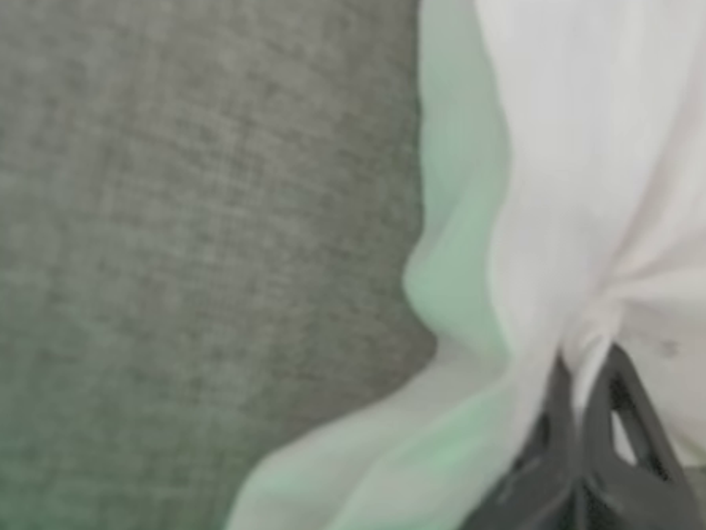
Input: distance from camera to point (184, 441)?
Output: Approx. 83 millimetres
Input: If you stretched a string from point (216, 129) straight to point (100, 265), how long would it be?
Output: Approx. 17 millimetres
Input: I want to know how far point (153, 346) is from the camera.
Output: Approx. 82 millimetres
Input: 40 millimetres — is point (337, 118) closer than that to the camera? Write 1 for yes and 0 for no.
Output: 0
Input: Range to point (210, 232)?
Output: Approx. 85 millimetres
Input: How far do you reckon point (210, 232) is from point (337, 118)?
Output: Approx. 19 millimetres
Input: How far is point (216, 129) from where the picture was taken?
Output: Approx. 85 millimetres
